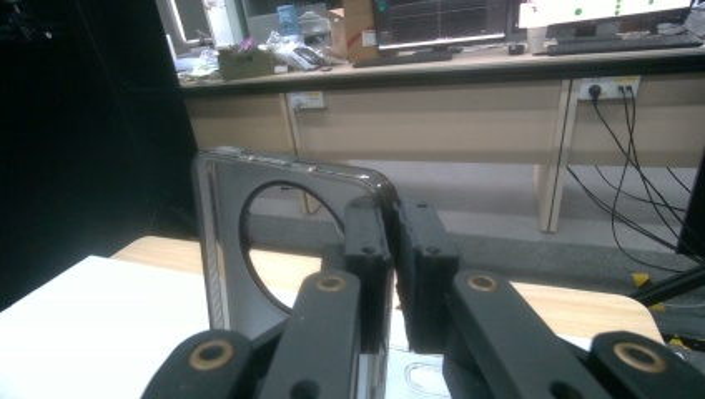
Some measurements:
Along the camera's viewing axis, the point at (414, 120) is 1.59 m out.
The point at (537, 198) and the point at (414, 120) are 0.81 m apart.
Out of the point at (597, 37) and the point at (34, 236), the one further from the camera is the point at (597, 37).
In camera coordinates, the point at (47, 270) has a depth of 1.17 m.
The point at (659, 220) appears at a camera distance of 1.57 m.
Of the pair the point at (581, 105) and the point at (537, 198), the one farther out is the point at (537, 198).
